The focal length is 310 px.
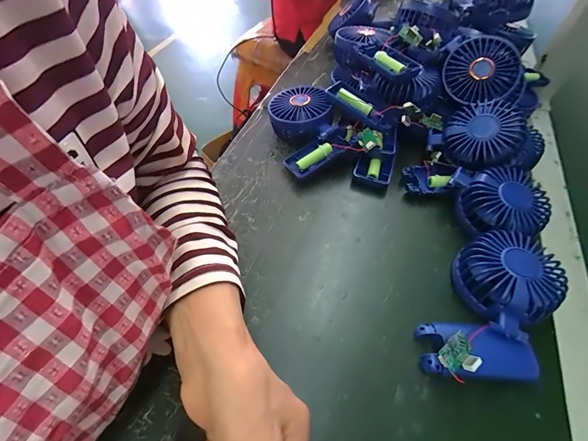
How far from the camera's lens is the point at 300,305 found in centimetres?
29.9

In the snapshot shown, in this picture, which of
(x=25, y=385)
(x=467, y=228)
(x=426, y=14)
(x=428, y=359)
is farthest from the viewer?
(x=426, y=14)

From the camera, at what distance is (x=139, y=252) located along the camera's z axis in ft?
0.58

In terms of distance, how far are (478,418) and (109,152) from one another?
1.067ft

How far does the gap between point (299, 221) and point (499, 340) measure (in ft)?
0.72

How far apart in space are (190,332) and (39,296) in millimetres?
90

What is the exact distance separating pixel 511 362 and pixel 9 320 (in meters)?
0.34

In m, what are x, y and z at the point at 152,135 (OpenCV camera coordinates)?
(-0.112, -0.068, 0.249)

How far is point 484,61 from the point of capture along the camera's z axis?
1.270ft

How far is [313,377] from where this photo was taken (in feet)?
0.86

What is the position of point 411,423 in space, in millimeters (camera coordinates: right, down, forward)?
(91, 158, 245)

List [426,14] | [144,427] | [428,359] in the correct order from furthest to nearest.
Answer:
[426,14], [428,359], [144,427]

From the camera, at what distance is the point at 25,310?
141mm

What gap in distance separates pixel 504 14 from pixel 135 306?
659 millimetres

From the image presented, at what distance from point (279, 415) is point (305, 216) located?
0.21m

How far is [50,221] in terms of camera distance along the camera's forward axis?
14.7 centimetres

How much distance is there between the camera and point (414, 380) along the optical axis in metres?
0.26

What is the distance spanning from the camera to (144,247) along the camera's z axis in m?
0.18

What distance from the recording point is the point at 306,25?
2.972 feet

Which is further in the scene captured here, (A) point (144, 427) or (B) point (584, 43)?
(B) point (584, 43)

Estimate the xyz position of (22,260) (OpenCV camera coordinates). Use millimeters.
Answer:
(-120, 18, 139)

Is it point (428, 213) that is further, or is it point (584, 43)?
point (584, 43)

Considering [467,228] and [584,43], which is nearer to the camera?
[467,228]
